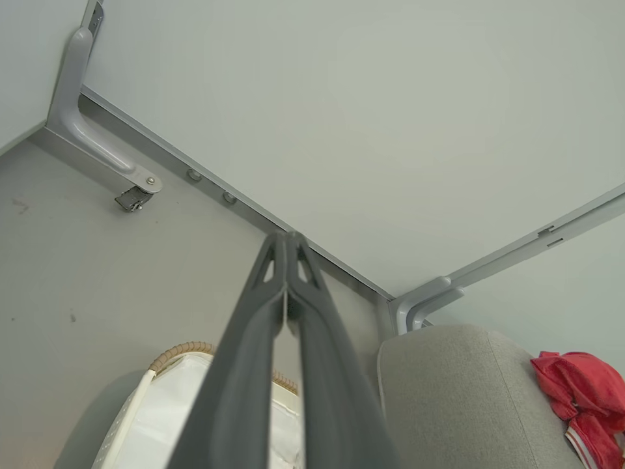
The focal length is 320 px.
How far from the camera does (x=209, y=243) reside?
68.3 centimetres

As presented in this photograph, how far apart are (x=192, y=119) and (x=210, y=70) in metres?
0.107

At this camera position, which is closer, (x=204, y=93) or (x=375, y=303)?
(x=204, y=93)

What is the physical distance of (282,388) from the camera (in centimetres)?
44.5

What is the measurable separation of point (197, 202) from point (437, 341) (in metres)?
0.583

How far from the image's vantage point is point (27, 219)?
0.442 m

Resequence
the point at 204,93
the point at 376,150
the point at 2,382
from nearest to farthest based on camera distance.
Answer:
1. the point at 2,382
2. the point at 204,93
3. the point at 376,150

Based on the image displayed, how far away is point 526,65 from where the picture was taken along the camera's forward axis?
533mm

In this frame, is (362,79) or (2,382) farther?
(362,79)

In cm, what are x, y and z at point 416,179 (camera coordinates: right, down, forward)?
(21.8, -11.7, 69.0)

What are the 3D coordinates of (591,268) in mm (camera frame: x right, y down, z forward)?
(706, 86, 855)

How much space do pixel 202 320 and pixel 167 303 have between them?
0.236 ft

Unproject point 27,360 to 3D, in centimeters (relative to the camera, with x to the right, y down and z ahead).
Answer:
(-36.9, 16.6, 36.4)

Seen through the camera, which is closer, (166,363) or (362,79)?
(166,363)

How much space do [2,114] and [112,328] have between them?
33.2 centimetres

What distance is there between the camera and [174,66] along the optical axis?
1.740 ft

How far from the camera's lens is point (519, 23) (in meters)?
0.490

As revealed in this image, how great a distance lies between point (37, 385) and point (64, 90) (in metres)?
0.421

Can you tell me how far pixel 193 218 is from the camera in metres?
0.686

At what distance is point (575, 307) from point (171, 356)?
1099mm

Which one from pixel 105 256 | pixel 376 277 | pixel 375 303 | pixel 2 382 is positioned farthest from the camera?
pixel 375 303

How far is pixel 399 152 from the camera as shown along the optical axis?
64.7cm

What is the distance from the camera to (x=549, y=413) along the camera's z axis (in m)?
0.524
